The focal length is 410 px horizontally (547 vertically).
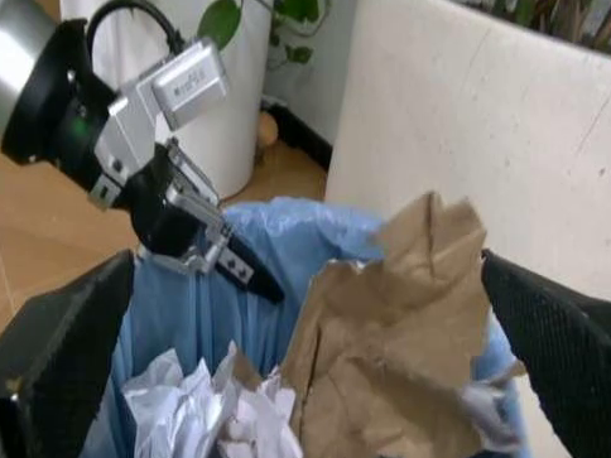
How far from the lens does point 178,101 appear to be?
0.231 metres

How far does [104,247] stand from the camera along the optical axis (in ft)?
2.791

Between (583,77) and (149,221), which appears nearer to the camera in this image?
(149,221)

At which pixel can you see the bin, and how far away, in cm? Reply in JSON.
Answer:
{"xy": [192, 317], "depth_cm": 28.2}

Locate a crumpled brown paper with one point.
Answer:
[395,331]

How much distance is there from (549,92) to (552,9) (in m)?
0.148

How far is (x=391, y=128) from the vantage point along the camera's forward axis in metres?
0.396

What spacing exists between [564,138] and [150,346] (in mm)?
315

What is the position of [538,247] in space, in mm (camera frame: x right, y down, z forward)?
(187, 12, 347)

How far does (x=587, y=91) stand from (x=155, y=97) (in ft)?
0.942

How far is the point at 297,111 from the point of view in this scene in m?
1.312

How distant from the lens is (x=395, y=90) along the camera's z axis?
1.266 feet

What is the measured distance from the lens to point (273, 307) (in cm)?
31.2

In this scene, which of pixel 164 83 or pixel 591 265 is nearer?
pixel 164 83

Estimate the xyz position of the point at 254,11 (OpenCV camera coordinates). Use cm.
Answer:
(-10.9, -34.2, 86.8)

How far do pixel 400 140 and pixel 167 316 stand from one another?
24.2 cm

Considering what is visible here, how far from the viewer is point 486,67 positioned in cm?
32.5

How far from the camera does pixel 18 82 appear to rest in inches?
7.97

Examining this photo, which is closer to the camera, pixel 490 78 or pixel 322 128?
pixel 490 78
